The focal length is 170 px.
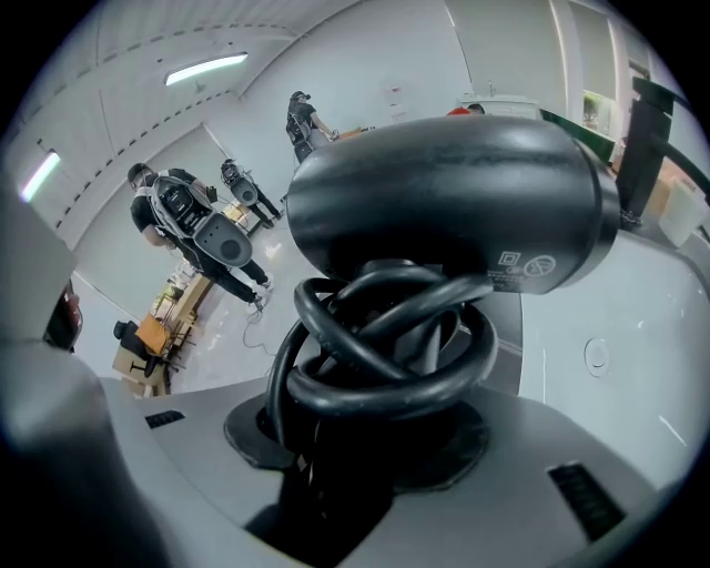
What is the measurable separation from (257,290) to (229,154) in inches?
120.84

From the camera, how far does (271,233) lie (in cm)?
262.6

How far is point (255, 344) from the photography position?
1.301 meters

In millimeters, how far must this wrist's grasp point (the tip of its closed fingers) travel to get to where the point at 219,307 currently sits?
2798

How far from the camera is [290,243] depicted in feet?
6.776

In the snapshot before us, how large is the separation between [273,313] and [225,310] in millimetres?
1102

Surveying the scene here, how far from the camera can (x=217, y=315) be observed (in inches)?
75.79

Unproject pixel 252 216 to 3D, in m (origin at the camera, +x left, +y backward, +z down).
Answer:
(2.284, -3.184, -1.538)

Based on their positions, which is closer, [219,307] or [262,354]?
[262,354]

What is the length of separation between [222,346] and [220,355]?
0.103 meters

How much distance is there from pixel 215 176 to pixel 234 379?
11.912 feet

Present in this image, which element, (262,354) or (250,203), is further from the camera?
(250,203)

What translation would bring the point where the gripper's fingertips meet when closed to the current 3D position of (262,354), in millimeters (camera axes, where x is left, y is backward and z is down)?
(759, -1103, 502)

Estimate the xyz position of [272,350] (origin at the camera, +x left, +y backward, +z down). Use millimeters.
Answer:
(659, -1191, 499)

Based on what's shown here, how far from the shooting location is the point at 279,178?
10.808 feet

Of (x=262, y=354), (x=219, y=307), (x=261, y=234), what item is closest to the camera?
(x=262, y=354)

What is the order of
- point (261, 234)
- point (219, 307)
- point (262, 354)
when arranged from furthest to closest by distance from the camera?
point (261, 234) → point (219, 307) → point (262, 354)

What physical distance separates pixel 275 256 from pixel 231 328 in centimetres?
103.0

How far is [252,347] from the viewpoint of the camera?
1.299 m

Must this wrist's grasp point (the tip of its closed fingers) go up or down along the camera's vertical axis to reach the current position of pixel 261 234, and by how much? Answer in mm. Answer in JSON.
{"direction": "up", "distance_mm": 1052}

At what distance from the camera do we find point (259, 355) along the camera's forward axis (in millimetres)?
1218

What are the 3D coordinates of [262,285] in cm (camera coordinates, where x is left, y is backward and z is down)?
(107.4, -177.1, -1.1)

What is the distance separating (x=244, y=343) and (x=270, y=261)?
109.6 centimetres

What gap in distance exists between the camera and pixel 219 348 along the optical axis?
1.516m

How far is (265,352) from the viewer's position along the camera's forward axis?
120.6 cm
